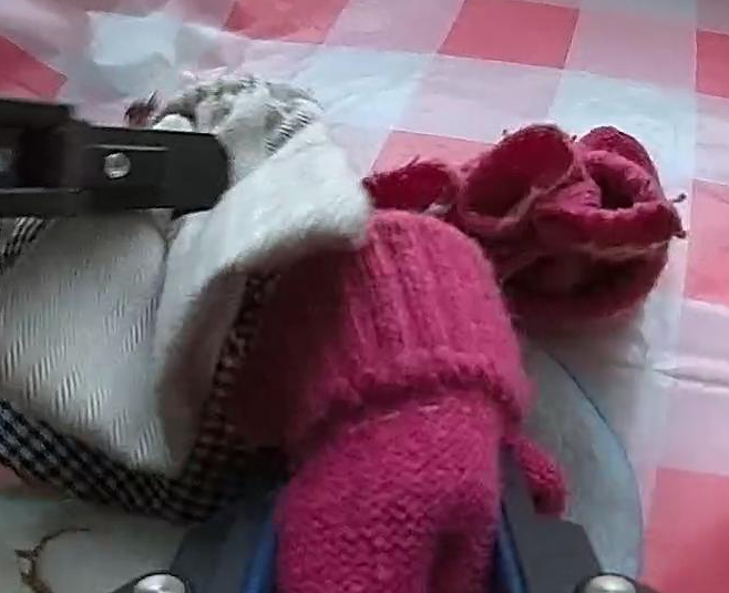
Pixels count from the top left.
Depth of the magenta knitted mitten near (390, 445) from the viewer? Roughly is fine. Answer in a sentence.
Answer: I'd say 9 cm.
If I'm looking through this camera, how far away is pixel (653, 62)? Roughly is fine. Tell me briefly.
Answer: Approximately 25 cm.
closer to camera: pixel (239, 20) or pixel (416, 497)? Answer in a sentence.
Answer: Pixel (416, 497) is the nearer one.
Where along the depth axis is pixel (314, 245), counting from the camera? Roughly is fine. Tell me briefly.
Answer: Somewhere near 11 cm.
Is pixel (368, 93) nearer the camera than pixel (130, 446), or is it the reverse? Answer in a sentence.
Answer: That's pixel (130, 446).
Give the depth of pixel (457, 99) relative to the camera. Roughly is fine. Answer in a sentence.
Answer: Its depth is about 26 cm.
